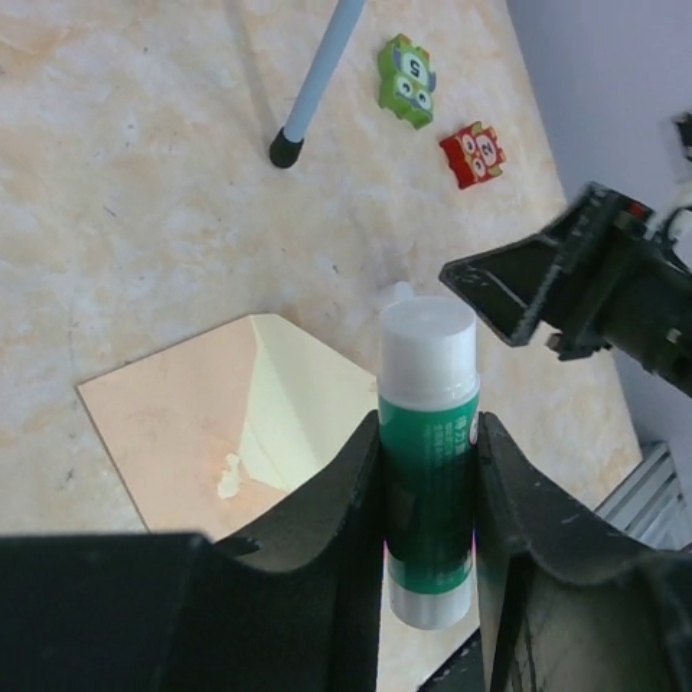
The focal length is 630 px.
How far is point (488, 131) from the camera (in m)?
0.604
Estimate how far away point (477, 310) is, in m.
0.381
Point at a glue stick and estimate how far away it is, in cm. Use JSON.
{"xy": [428, 325], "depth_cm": 10.9}
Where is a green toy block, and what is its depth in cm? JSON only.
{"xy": [407, 75], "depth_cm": 53.0}
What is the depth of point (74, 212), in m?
0.330
